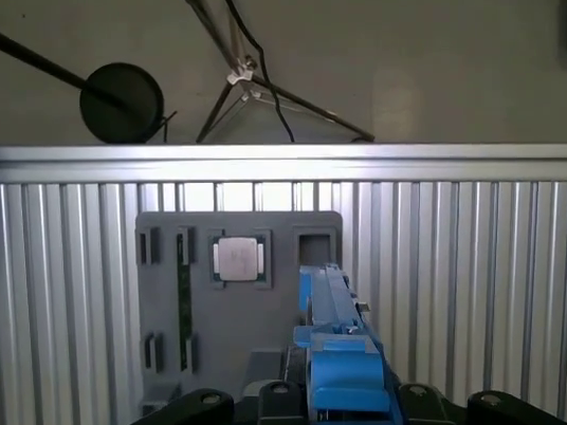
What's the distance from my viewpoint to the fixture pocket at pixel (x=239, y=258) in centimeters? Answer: Looks like 41.2 cm.
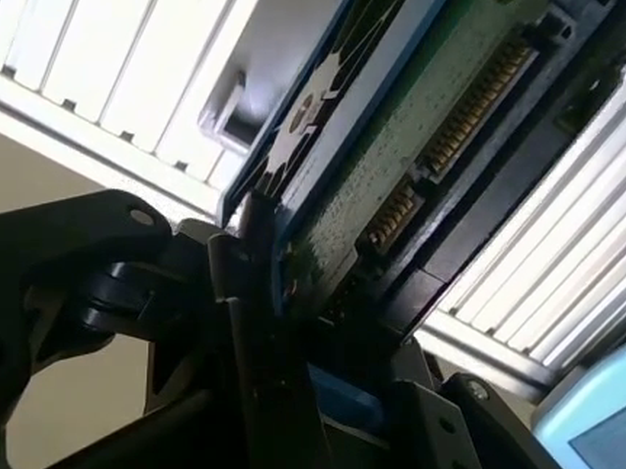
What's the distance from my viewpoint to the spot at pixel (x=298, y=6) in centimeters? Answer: Looks like 34.6 cm.
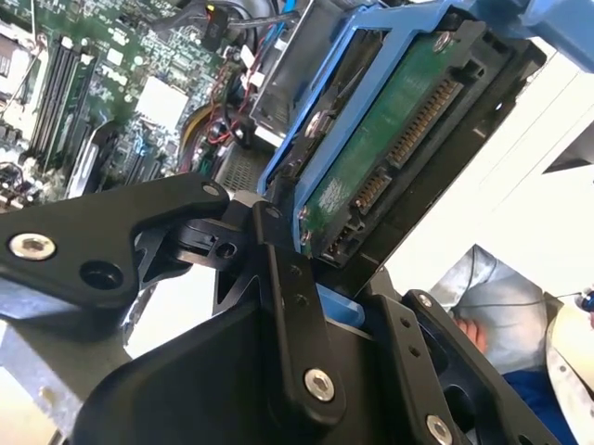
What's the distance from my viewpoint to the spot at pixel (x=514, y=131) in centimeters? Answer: Looks like 46.9 cm.
